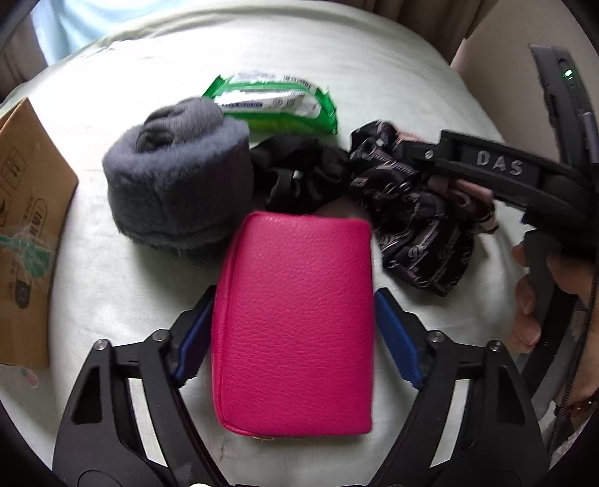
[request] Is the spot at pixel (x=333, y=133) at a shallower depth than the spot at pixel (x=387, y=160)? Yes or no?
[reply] No
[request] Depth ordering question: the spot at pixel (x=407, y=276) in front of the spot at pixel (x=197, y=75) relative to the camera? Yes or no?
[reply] Yes
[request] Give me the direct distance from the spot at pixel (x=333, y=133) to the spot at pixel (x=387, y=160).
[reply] 5.5 cm
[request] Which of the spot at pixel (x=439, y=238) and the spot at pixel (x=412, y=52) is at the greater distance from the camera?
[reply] The spot at pixel (x=412, y=52)
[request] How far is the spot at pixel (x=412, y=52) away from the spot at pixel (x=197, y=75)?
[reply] 38.9 cm
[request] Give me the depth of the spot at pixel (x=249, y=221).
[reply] 9.7 cm
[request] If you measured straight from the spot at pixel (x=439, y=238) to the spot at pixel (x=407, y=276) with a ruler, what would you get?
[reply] 2.4 cm
